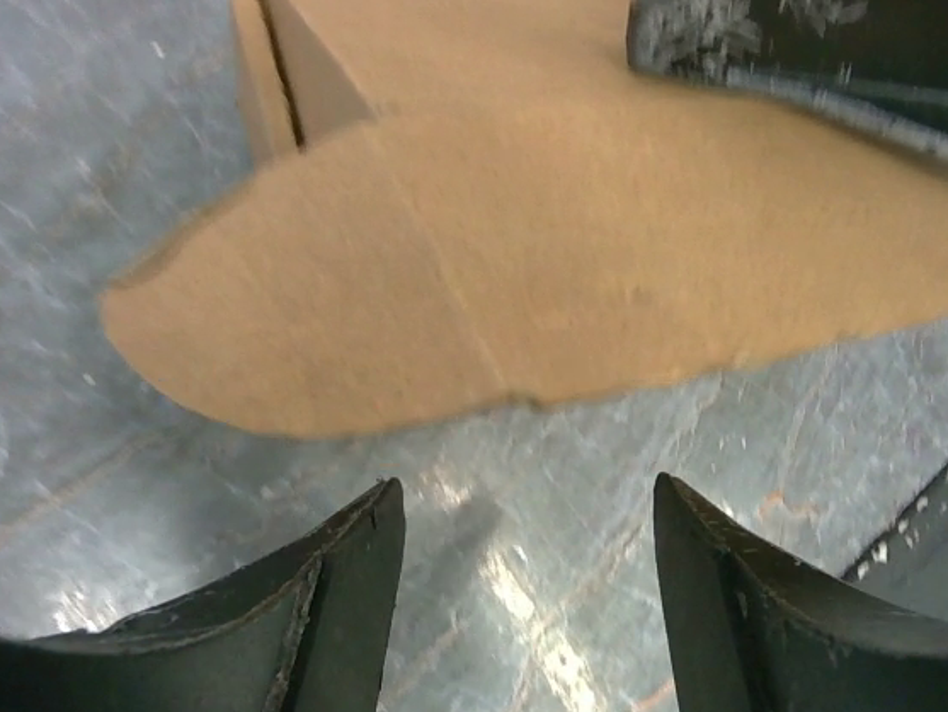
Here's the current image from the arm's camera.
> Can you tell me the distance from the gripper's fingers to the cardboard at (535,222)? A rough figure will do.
Roughly 8cm
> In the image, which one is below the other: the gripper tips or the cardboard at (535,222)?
The gripper tips
